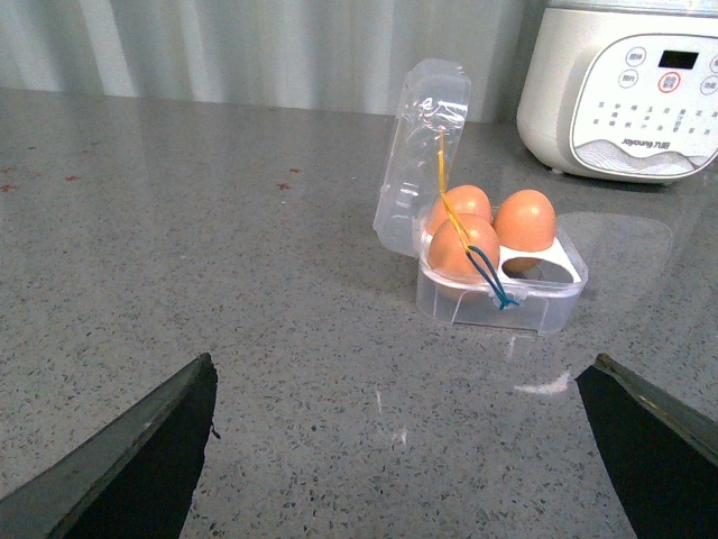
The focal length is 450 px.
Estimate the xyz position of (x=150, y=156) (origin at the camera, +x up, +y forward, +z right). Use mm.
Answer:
(133, 494, -230)

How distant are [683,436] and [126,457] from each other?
0.294ft

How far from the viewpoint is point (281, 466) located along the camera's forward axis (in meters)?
0.184

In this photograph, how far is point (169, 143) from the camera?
0.541 metres

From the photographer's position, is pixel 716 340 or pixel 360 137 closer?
pixel 716 340

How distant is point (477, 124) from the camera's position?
2.290ft

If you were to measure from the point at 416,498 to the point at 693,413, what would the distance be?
0.397 feet

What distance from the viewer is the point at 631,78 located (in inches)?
16.29

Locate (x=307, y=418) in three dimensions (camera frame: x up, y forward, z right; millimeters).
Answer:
(-65, 205, -23)

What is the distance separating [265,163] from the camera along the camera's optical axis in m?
0.495

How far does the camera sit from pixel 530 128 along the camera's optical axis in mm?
513

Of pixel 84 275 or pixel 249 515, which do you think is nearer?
pixel 249 515

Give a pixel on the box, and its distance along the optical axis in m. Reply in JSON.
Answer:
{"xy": [454, 303], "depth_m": 0.257}

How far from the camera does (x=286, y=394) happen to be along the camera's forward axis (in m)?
0.216

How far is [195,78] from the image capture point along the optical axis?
0.716m

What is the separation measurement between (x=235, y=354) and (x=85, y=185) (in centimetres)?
29.1

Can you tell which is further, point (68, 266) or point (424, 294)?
point (68, 266)

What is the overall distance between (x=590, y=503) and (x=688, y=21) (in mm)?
428
